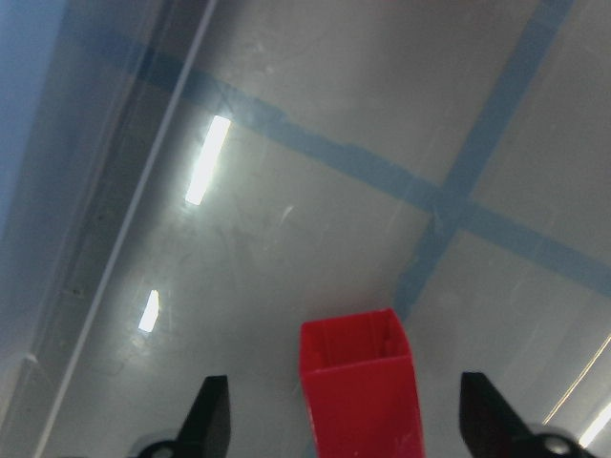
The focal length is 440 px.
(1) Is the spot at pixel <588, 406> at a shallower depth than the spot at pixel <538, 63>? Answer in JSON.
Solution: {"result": false}
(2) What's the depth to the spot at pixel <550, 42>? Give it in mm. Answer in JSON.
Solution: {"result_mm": 125}
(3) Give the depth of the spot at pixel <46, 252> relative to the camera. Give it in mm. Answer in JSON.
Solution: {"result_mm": 130}
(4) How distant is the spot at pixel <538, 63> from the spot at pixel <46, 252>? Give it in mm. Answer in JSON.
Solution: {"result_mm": 153}
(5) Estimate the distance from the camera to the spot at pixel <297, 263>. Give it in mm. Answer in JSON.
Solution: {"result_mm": 140}
